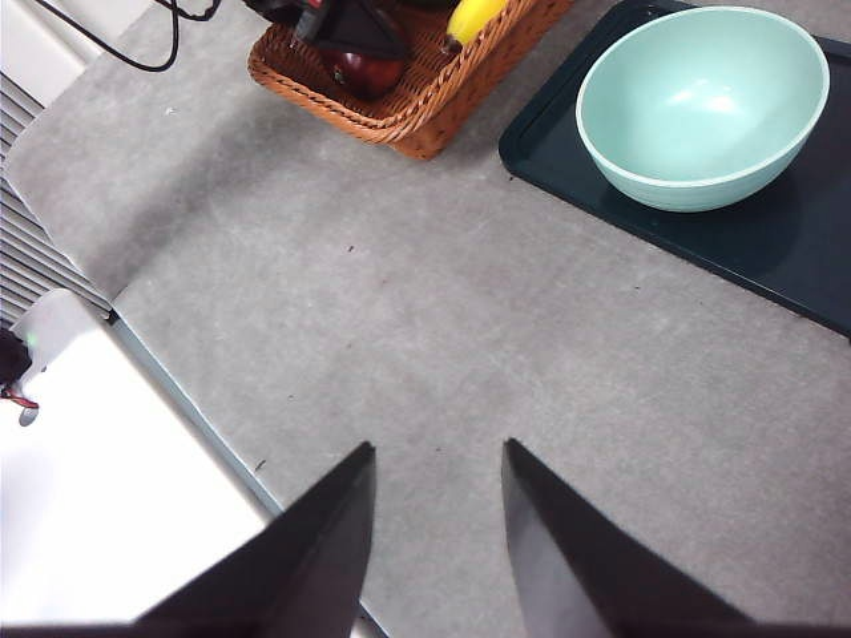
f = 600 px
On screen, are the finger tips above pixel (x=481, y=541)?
Yes.
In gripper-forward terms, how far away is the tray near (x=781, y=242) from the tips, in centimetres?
20.4 centimetres.
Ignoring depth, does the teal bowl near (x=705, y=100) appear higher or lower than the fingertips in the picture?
Higher.
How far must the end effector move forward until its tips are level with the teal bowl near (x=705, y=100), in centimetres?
27.8 centimetres.
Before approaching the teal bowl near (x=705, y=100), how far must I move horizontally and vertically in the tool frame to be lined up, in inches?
Right by 6.3 inches, then up by 2.5 inches.
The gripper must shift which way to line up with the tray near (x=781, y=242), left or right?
Right.
